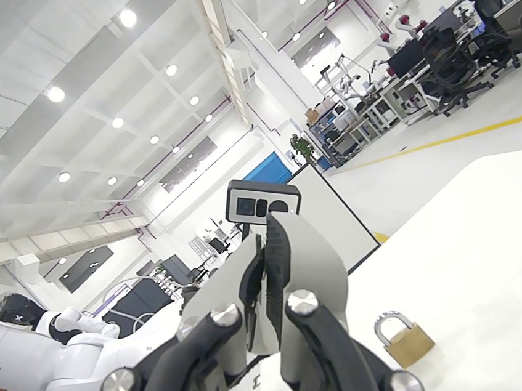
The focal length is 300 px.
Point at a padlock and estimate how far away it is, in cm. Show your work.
Pixel: (411, 343)
Endpoints: (386, 350), (415, 323)
Size in the image = sqrt((415 - 386)^2 + (350 - 323)^2) = 40 px
Physical size ≈ 4.2 cm
Distance from the camera = focal length * physical size / size in the image = 300 * 4.2 / 40 = 31.5 cm
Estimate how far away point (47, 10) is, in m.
2.610
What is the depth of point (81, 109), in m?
4.142
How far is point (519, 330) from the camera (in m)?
0.254
